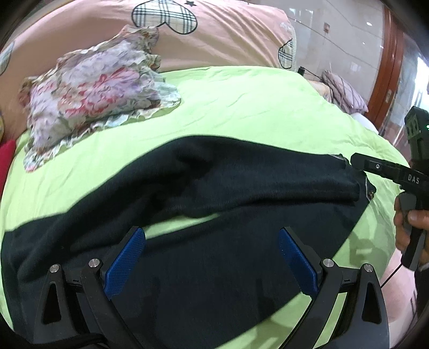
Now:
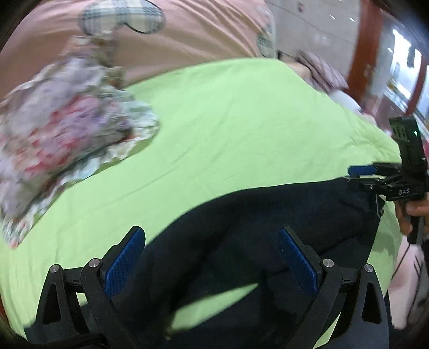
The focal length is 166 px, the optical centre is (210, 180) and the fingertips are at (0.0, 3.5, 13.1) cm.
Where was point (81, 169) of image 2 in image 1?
[112, 121]
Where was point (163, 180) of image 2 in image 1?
[174, 134]
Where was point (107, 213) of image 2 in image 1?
[124, 149]
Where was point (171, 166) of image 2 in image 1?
[182, 127]
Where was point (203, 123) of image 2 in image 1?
[215, 104]
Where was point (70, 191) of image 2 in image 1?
[98, 134]
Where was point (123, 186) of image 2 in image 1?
[142, 134]
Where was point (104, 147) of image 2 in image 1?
[134, 109]
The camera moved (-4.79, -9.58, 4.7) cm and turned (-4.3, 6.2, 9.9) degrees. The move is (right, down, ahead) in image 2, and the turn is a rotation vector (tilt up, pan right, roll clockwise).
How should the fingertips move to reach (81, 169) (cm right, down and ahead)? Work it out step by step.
Match in image 1: (112, 121)
Lens distortion: too large to triangulate
Depth by eye ≈ 22.9 cm
Right of the camera ≈ -23.2 cm
Down from the camera ≈ -1.9 cm
From the fingertips = (right, down, depth) − fingertips = (-23.2, -1.9, 22.9) − (0.0, 3.5, 13.1) = (-23.2, -5.4, 9.8) cm
Between the fingers? no
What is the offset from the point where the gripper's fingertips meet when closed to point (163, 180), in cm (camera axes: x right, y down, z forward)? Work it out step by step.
Match in image 1: (174, 134)
Lens distortion: small
With the camera's turn undone = (174, 134) rotated by (4.3, -6.2, -9.9) degrees = (145, 127)
Disparity in y = 127 − 180 = -53 px
Pixels from centre = 127 − 180 = -53 px
Depth = (focal length × move down − pixels from centre × move ahead) / disparity = (166 × (-9.58) − (-53) × 4.7) / (-53) = (-1590.28 − (-249.1)) / (-53) = -1341.18 / (-53) = 25.3 cm
Right of the camera ≈ -7.5 cm
Down from the camera ≈ 0.0 cm
From the fingertips = (right, down, depth) − fingertips = (-7.5, 0.0, 25.3) − (0.0, 3.5, 13.1) = (-7.5, -3.5, 12.2) cm
Between the fingers? no
